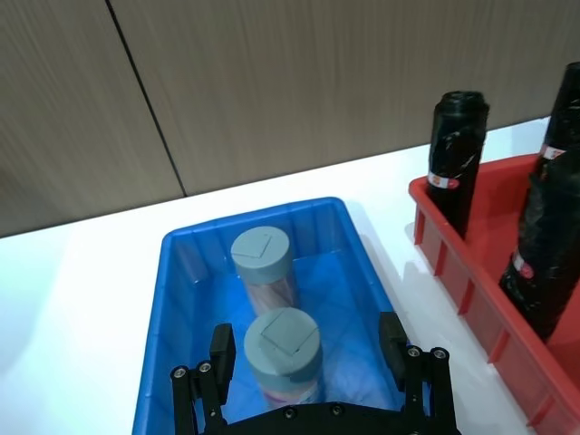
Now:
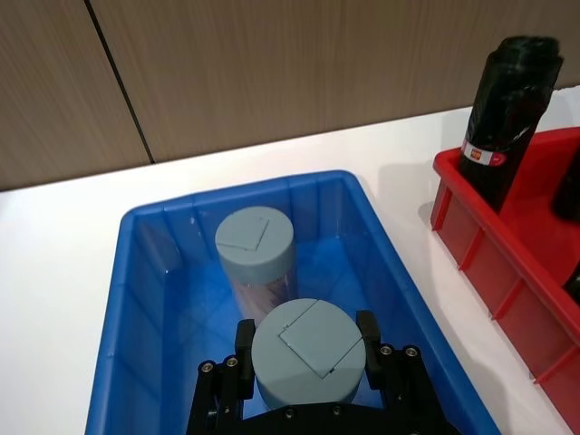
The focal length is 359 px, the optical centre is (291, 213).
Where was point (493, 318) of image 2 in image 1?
[458, 313]
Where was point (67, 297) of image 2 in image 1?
[120, 303]
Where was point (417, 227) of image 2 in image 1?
[403, 242]
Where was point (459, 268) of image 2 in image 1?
[435, 274]
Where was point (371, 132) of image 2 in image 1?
[369, 163]
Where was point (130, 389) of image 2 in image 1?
[169, 358]
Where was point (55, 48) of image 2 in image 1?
[113, 111]
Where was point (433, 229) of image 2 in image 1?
[415, 244]
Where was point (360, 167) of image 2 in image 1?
[359, 194]
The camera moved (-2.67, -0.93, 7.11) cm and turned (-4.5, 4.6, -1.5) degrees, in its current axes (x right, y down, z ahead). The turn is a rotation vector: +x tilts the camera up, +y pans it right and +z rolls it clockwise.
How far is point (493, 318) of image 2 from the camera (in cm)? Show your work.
Same point in image 1: (458, 313)
Lens distortion: small
Without the rotation = (458, 313) rotated by (4.5, -4.6, 1.5) degrees = (419, 284)
Parallax in x = 419 - 493 = -74 px
Pixels from centre = 419 - 291 = 128 px
Depth = (focal length * move right - pixels from centre * move ahead) / parallax = (359 * (-2.67) - 128 * 7.11) / (-74) = (-958.53 - 910.08) / (-74) = -1868.61 / (-74) = 25.3 cm
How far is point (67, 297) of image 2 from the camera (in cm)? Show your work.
Same point in image 1: (120, 303)
Lens distortion: small
Without the rotation = (120, 303) rotated by (4.5, -4.6, 1.5) degrees = (84, 272)
Parallax in y = 272 - 297 = -25 px
Pixels from centre = 272 - 213 = 59 px
Depth = (focal length * move down - pixels from centre * move ahead) / parallax = (359 * (-0.93) - 59 * 7.11) / (-25) = (-333.87 - 419.49) / (-25) = -753.36 / (-25) = 30.1 cm
